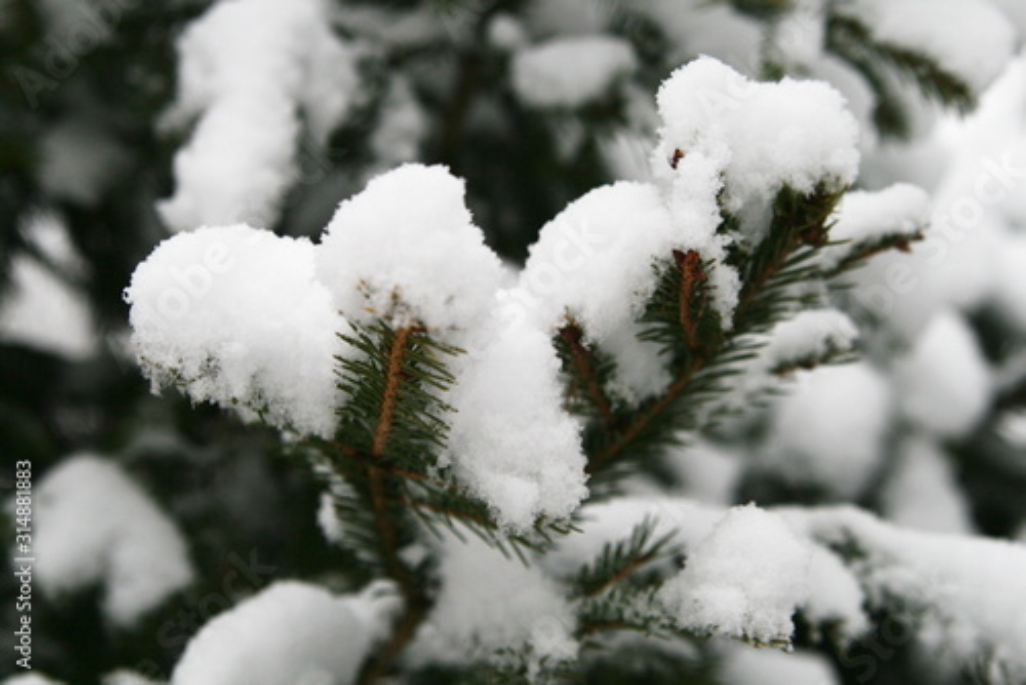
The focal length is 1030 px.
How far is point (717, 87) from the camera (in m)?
0.259
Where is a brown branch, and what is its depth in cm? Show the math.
Pixel: (390, 390)
Opposite edges: (378, 456), (403, 329)
Span in the image = √((403 - 378)² + (456 - 329)²) = 129 px
Real span ≈ 3.1 cm
Depth = focal length × real span / span in the image = 1030 × 3.1 / 129 = 24.8 cm
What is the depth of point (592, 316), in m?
0.271
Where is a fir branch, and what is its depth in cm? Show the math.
Pixel: (750, 318)
Opposite edges: (594, 474), (834, 189)
Span in the image = √((834 - 594)² + (474 - 189)²) = 373 px
Real span ≈ 10.6 cm
Depth = focal length × real span / span in the image = 1030 × 10.6 / 373 = 29.3 cm
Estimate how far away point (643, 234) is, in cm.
26.6
